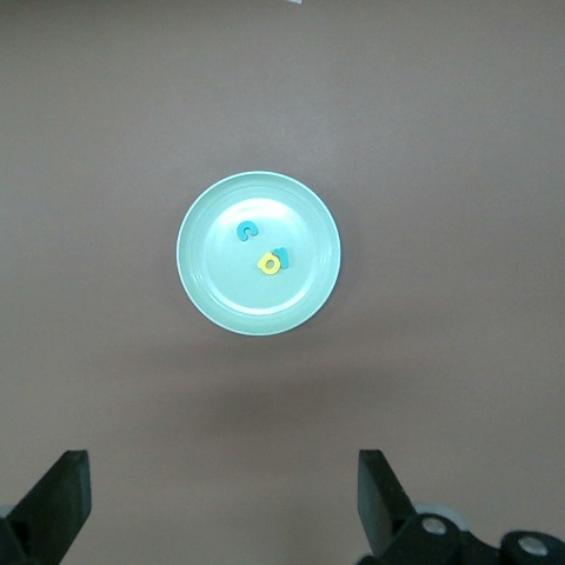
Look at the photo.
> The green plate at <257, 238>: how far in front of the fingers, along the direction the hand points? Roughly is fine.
roughly 41 cm
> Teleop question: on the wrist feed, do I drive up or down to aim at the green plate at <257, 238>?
up
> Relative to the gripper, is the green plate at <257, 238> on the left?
no
